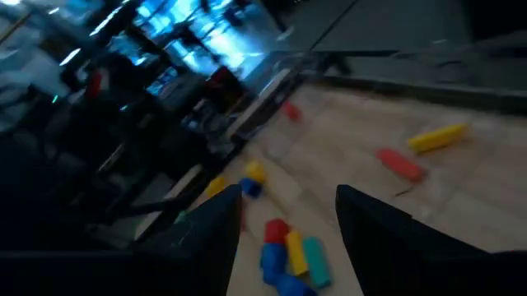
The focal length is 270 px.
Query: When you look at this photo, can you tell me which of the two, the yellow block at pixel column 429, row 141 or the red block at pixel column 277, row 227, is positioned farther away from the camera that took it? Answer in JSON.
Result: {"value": "red block"}
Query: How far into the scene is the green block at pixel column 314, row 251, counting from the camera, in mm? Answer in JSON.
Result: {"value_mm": 400}
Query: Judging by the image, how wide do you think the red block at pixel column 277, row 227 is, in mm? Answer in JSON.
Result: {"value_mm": 40}
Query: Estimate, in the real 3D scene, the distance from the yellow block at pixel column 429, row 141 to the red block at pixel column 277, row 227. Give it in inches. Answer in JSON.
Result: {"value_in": 10.7}
